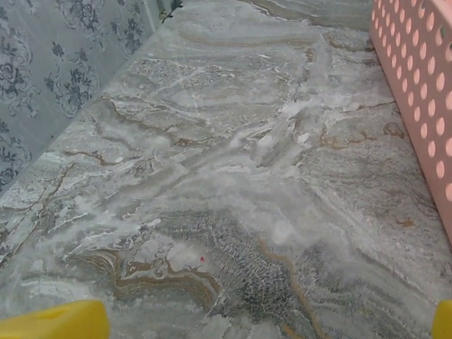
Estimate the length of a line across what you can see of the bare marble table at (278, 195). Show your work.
True size ≈ 26.4 cm
Edges: (0, 195), (429, 195)
Size in the image = 429 - 0 = 429 px
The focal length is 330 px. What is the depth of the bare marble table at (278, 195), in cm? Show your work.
Depth = focal length × true size / size in the image = 330 × 26.4 / 429 = 20.3 cm
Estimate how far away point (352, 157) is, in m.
0.207
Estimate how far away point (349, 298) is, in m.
0.151
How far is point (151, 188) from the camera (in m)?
0.202
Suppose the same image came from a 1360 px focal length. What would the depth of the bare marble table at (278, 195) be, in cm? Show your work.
Depth = focal length × true size / size in the image = 1360 × 26.4 / 429 = 83.7 cm
